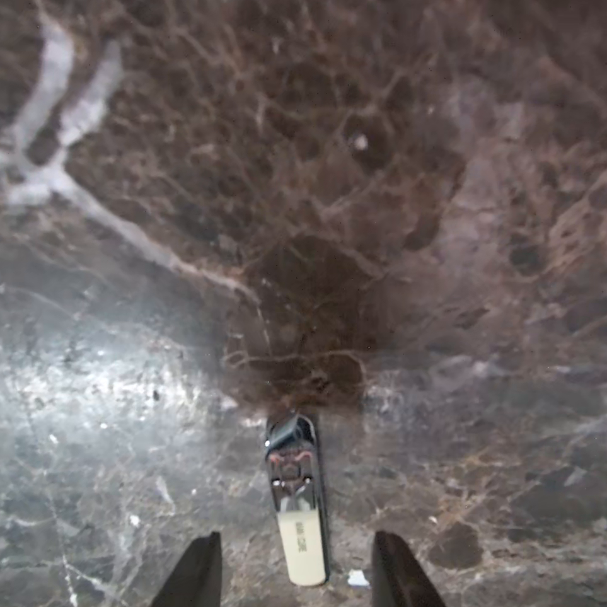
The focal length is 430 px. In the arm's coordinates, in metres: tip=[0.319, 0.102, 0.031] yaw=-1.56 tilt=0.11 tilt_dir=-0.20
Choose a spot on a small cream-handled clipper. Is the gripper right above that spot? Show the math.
Small cream-handled clipper: at (297, 507)
Going straight down, the gripper lands at: (292, 523)
Error right in the image: about 0.001 m
Error up in the image: about 0.006 m
Image right, in the arm's axes = (cos(yaw), sin(yaw)) = (cos(-1.56), sin(-1.56)) = (0.011, -1.000)
Image up, in the arm's axes = (-sin(yaw), cos(yaw)) = (1.000, 0.011)
Move = error right * image right + error up * image up = 0.001 * (0.011, -1.000) + 0.006 * (1.000, 0.011) = (0.006, -0.001) m
Goal = tip + move = (0.319, 0.102) + (0.006, -0.001) = (0.325, 0.101) m
Length of the move = sqrt(0.006^2 + (-0.001)^2) = 0.006 m
Lined up (within 0.02 m)? 0.006 < 0.02, so yes
